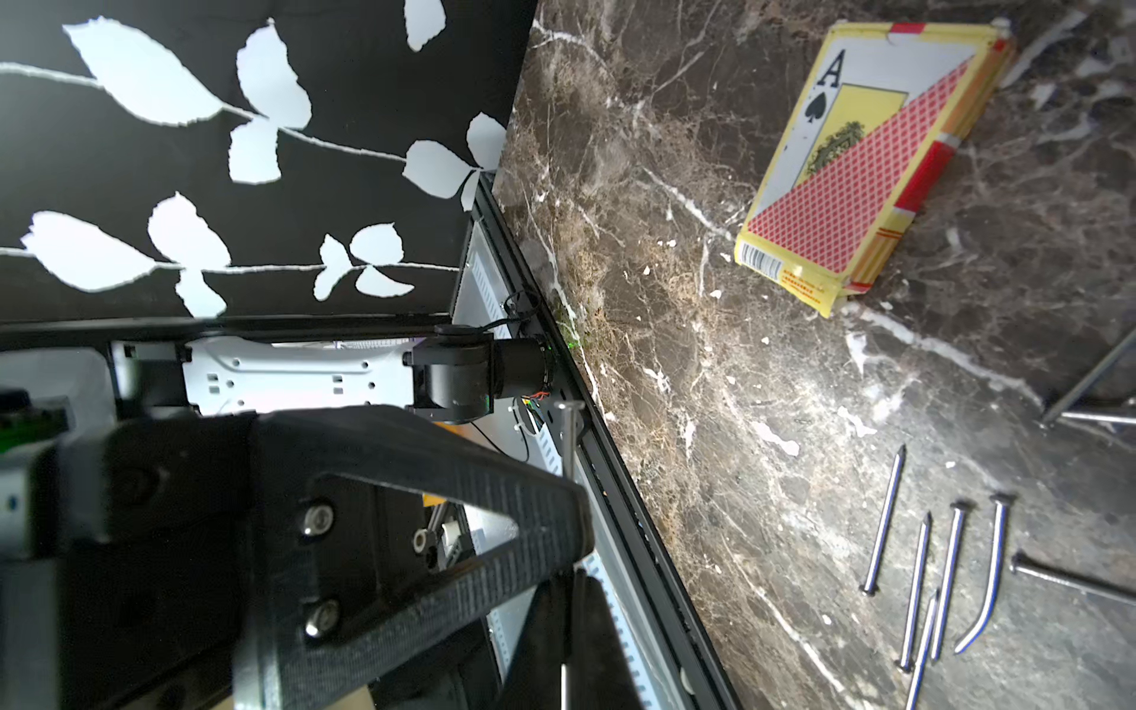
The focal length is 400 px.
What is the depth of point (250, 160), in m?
0.480
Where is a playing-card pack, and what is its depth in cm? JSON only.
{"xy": [901, 82], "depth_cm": 16.3}
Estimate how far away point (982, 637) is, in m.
0.168
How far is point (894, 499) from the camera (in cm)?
19.1
